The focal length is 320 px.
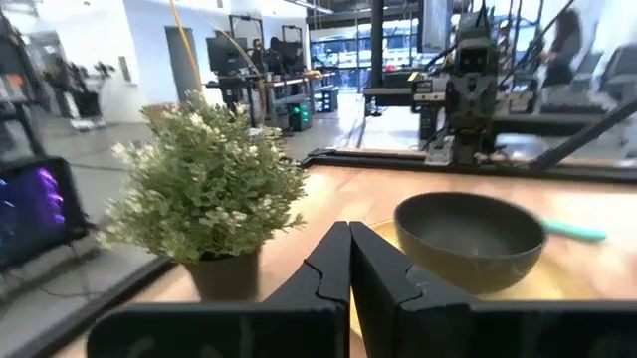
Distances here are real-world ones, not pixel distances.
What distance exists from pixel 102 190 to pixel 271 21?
3.39 metres

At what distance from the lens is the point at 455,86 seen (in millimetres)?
482

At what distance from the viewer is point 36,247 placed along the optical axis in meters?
1.84

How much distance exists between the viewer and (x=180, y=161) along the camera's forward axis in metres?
0.26

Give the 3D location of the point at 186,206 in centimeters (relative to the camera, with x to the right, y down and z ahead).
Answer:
(-10.7, 1.9, 25.6)

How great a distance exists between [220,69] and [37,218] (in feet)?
9.76

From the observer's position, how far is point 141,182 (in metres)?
0.25

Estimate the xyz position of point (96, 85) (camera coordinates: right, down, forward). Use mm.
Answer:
(-3574, -1546, 5068)

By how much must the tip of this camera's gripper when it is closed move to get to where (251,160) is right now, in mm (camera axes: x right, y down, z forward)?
(-68, -37, 158)

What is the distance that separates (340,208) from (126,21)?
597.8cm

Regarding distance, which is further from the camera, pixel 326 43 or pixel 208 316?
pixel 326 43

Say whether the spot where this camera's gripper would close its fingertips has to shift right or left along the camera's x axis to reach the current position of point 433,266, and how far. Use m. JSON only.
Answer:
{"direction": "right", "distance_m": 0.093}

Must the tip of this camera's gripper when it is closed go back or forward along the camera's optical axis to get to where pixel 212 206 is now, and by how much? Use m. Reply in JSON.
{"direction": "forward", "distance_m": 0.148}

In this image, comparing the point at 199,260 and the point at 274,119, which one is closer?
the point at 199,260

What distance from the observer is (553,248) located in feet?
1.36

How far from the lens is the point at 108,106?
521.2 cm

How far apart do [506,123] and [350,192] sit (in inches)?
24.58

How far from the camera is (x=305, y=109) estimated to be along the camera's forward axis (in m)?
4.89

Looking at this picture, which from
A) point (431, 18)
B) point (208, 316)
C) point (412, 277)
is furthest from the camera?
point (431, 18)

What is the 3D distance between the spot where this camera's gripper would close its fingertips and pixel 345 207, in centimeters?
46.5

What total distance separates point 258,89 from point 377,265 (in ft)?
15.43

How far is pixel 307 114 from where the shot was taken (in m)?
4.91

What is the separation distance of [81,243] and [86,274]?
0.37m

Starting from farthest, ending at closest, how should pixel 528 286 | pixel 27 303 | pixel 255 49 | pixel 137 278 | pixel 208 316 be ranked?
1. pixel 255 49
2. pixel 27 303
3. pixel 137 278
4. pixel 528 286
5. pixel 208 316

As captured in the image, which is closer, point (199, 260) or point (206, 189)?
point (206, 189)

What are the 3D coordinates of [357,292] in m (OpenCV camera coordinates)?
(0.010, 0.031, 0.089)

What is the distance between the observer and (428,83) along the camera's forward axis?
514 millimetres
